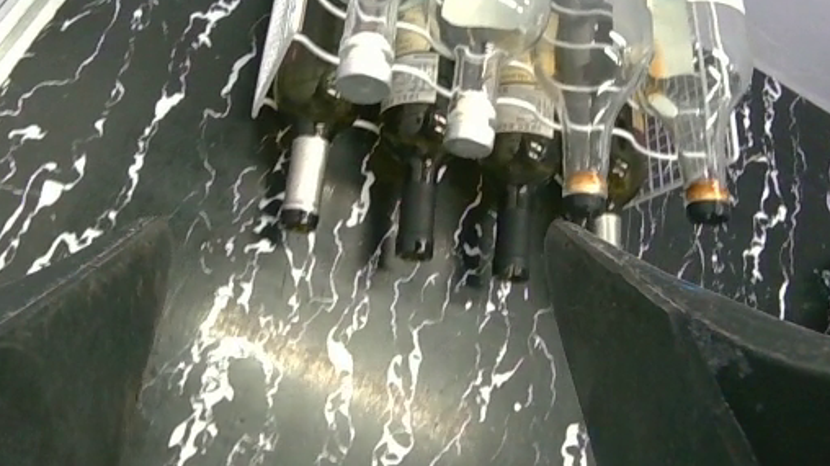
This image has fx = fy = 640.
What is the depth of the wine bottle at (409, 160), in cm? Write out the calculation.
True size ≈ 16.6 cm
Endpoints: (399, 255), (423, 36)
Size in pixels = √((423 - 399)² + (255 - 36)²) = 220 px
Distance from the camera = focal length × true size / size in pixels = 640 × 16.6 / 220 = 48.3 cm
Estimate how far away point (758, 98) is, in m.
0.773
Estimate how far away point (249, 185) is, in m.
0.512
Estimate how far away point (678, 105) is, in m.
0.538
